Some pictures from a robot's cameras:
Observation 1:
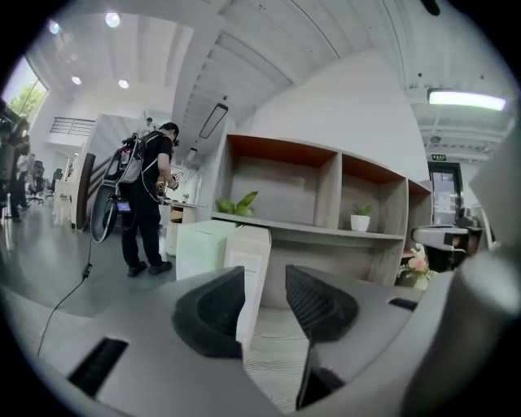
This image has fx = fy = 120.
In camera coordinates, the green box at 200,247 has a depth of 0.15 meters.
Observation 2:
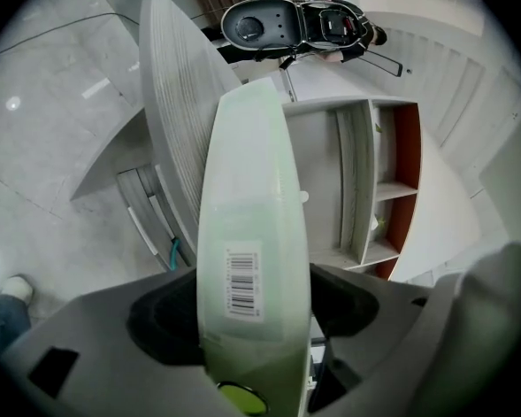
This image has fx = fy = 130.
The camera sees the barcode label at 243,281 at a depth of 0.07 meters.
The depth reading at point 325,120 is 0.39 meters.
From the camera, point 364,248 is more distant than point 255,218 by 0.36 meters.
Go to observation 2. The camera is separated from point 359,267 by 0.48 meters.
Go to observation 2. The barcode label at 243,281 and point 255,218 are 0.04 meters apart.
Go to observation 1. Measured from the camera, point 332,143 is 0.81 meters away.
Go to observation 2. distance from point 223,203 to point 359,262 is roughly 0.65 meters
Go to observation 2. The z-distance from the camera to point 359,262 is 0.48 meters.
